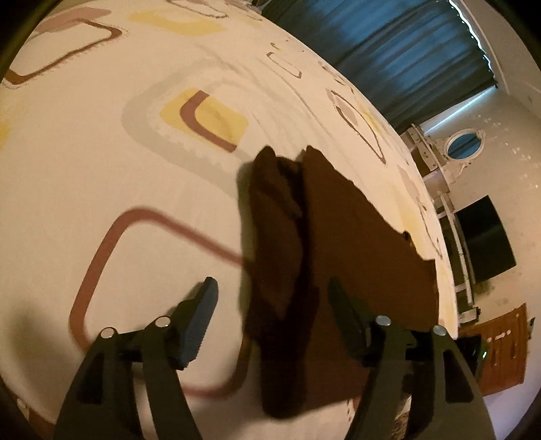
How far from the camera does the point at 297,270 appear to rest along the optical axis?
136 millimetres

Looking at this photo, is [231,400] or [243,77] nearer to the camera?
[231,400]

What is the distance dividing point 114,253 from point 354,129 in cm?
54.2

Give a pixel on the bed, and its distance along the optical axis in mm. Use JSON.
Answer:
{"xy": [101, 169], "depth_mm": 96}

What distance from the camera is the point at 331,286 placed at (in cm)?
10.7

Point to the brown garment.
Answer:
(354, 254)

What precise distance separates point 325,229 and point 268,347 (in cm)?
10.2

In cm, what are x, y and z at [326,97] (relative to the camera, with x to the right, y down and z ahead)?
(14.2, -33.2, 44.7)

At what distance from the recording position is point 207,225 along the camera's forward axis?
131mm

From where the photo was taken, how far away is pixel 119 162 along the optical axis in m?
0.11

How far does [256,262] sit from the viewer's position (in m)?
0.14

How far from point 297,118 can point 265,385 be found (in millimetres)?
319

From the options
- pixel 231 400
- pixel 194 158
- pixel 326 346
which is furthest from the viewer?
pixel 194 158

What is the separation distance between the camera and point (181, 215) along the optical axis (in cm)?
12.2

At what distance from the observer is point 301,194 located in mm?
179

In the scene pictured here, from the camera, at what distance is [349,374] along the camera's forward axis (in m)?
0.12

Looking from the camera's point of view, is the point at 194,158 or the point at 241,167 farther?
the point at 241,167

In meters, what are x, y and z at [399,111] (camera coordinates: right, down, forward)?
(1.860, -1.667, 2.241)

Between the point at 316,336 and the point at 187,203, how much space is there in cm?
12.1
